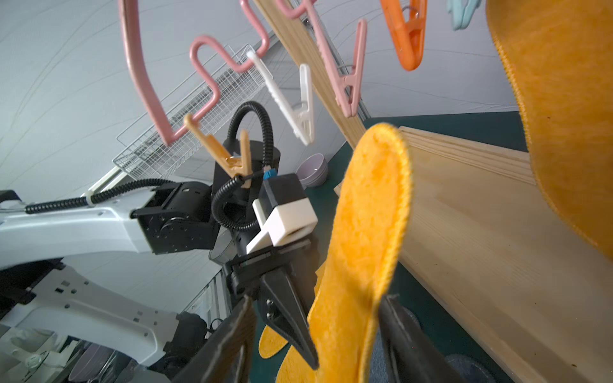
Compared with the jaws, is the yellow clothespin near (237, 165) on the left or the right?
Left

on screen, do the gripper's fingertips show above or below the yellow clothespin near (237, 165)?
Below

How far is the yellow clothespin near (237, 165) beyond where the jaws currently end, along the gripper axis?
Around 14.0 centimeters

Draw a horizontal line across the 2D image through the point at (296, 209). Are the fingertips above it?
No

